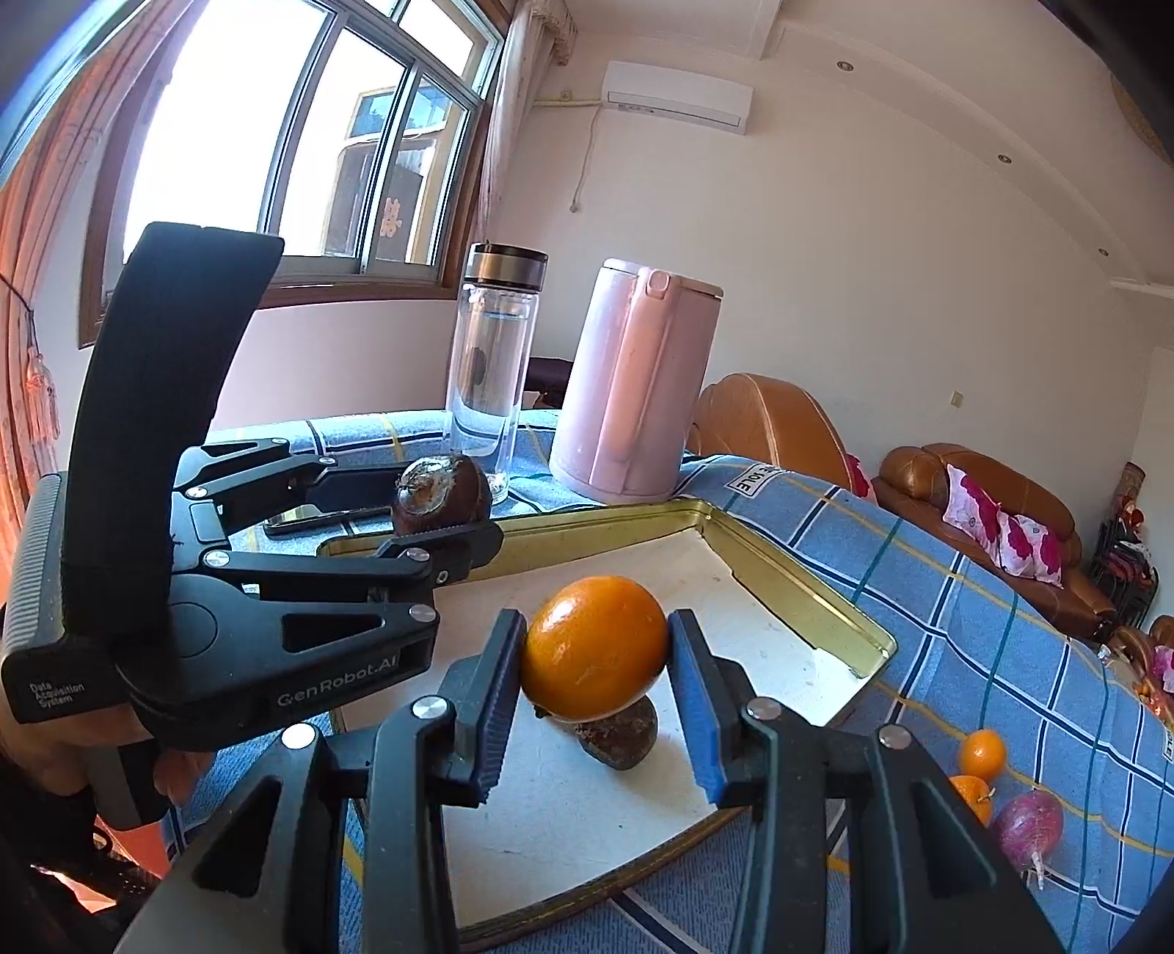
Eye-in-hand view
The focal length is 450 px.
Suppose one were moved onto the camera's line of sight to the other, both keeping their distances. Which of the orange at pixel (x=596, y=643) or the pink kettle would be blocked? Answer: the pink kettle
Rotate this picture by 180°. Which side is the pink kettle on relative to the dark fruit at pixel (x=442, y=492), right or left? Answer: left
If a photographer sorted just the pink kettle and the dark fruit at pixel (x=442, y=492) into near and far layers, would the dark fruit at pixel (x=442, y=492) go in the background or the foreground? Answer: the foreground
If the dark fruit at pixel (x=442, y=492) started tipping sideways toward the pink kettle, which side of the dark fruit at pixel (x=442, y=492), right or left as the camera sees it, would need a brace? Answer: right
If you crop this photo from the bottom edge upward, is the pink kettle the last of the two to be cut away, compared with the orange at pixel (x=596, y=643)? Answer: yes
